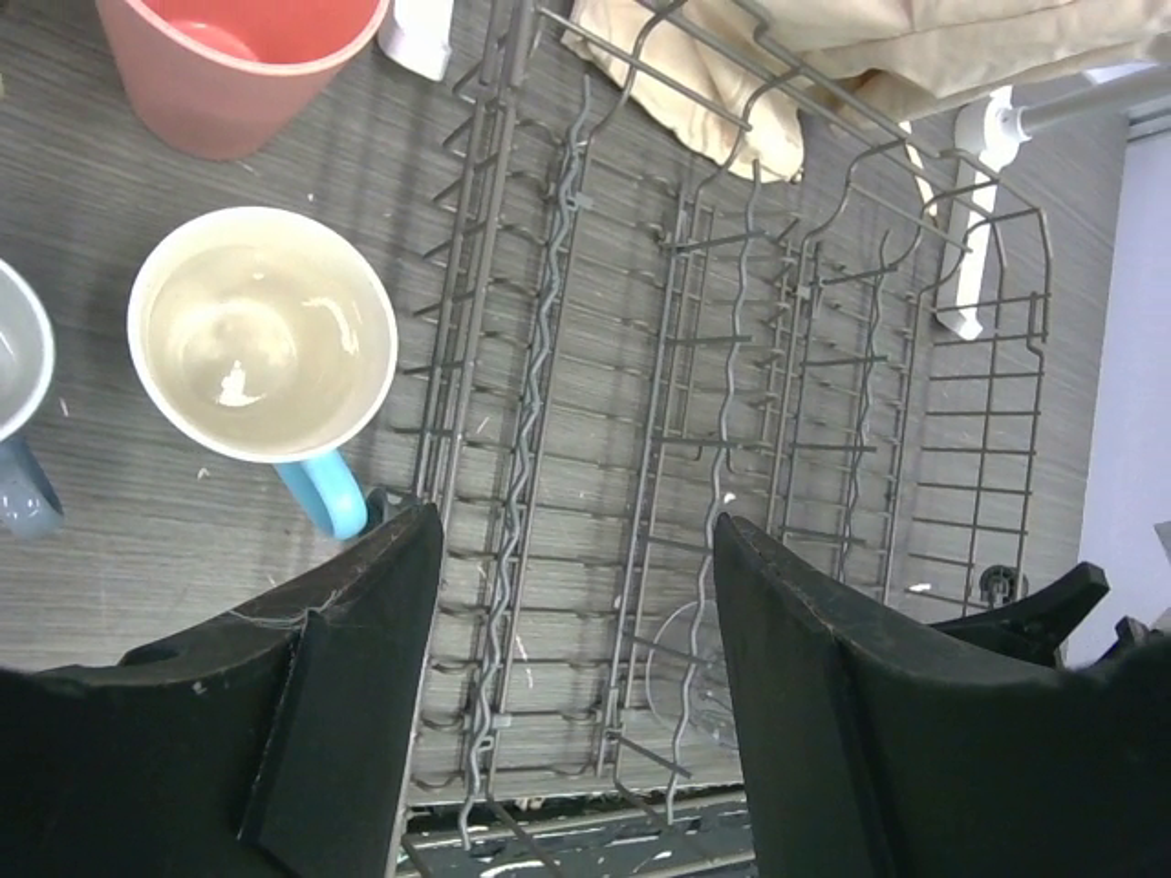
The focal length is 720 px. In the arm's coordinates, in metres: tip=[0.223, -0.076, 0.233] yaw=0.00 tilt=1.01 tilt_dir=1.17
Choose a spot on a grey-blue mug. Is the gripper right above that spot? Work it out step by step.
Grey-blue mug: pixel (30, 507)
Where the gripper would land: (370, 488)
Offset right in the picture ~ -0.108 m
Offset up in the picture ~ -0.005 m
Picture right, in the arm's axes = (cos(yaw), sin(yaw)) = (cos(0.00), sin(0.00)) = (1.000, 0.000)
Picture up, in the arm's axes = (-sin(yaw), cos(yaw)) = (0.000, 1.000)
Move = offset right * picture right + offset up * picture up = -0.108 * (1.000, 0.000) + (-0.005) * (0.000, 1.000) = (-0.108, -0.005) m
New position = tip + move = (0.223, -0.076) + (-0.108, -0.005) = (0.115, -0.081) m
Distance to move = sqrt((-0.108)**2 + (-0.005)**2) = 0.108 m
Lined up (within 0.02 m)? 0.108 >= 0.02, so no
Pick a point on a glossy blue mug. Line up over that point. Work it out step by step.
Glossy blue mug: pixel (262, 330)
Where the gripper would land: (370, 488)
Offset right in the picture ~ -0.033 m
Offset up in the picture ~ 0.067 m
Picture right, in the arm's axes = (cos(yaw), sin(yaw)) = (cos(0.00), sin(0.00)) = (1.000, 0.000)
Picture up, in the arm's axes = (-sin(yaw), cos(yaw)) = (0.000, 1.000)
Move = offset right * picture right + offset up * picture up = -0.033 * (1.000, 0.000) + 0.067 * (0.000, 1.000) = (-0.033, 0.067) m
New position = tip + move = (0.223, -0.076) + (-0.033, 0.067) = (0.190, -0.009) m
Distance to move = sqrt((-0.033)**2 + 0.067**2) = 0.075 m
Lined up to begin with (within 0.02 m)? 0.075 >= 0.02, so no
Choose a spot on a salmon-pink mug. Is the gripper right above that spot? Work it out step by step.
Salmon-pink mug: pixel (216, 72)
Where the gripper would land: (370, 488)
Offset right in the picture ~ -0.061 m
Offset up in the picture ~ 0.125 m
Picture right, in the arm's axes = (cos(yaw), sin(yaw)) = (cos(0.00), sin(0.00)) = (1.000, 0.000)
Picture up, in the arm's axes = (-sin(yaw), cos(yaw)) = (0.000, 1.000)
Move = offset right * picture right + offset up * picture up = -0.061 * (1.000, 0.000) + 0.125 * (0.000, 1.000) = (-0.061, 0.125) m
New position = tip + move = (0.223, -0.076) + (-0.061, 0.125) = (0.162, 0.049) m
Distance to move = sqrt((-0.061)**2 + 0.125**2) = 0.139 m
Lined up (within 0.02 m)? 0.139 >= 0.02, so no
